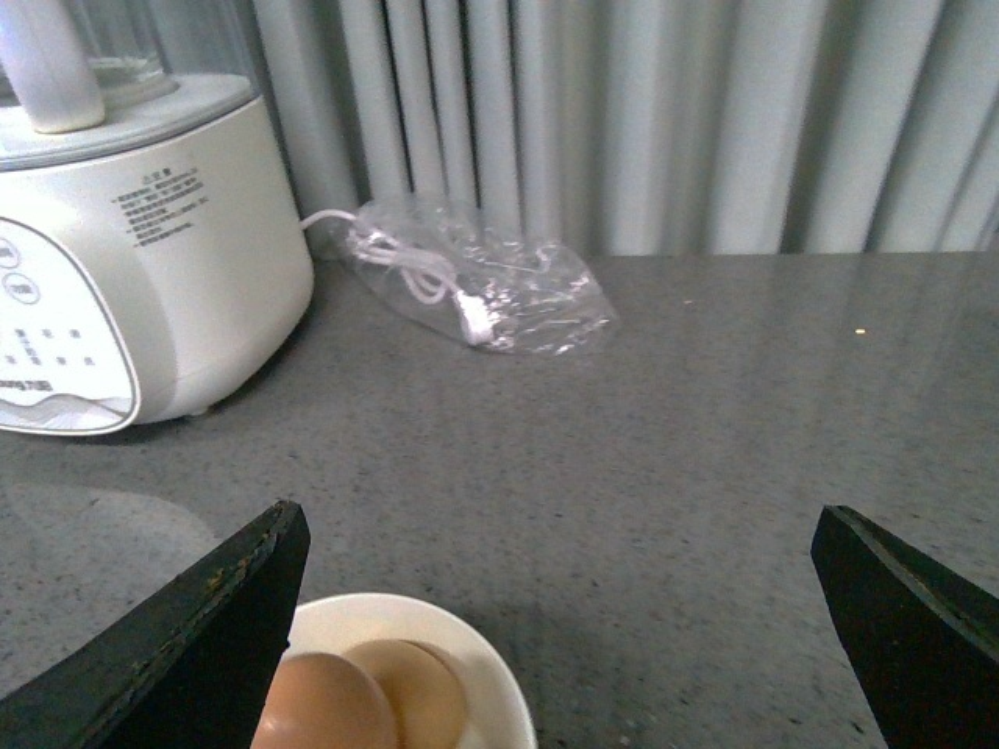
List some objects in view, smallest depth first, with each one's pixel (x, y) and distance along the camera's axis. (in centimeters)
brown egg: [314, 701], 15.3 cm
white bowl: [498, 718], 19.4 cm
brown egg: [428, 702], 19.5 cm
clear plastic bag: [437, 262], 48.3 cm
white power cord: [428, 276], 48.8 cm

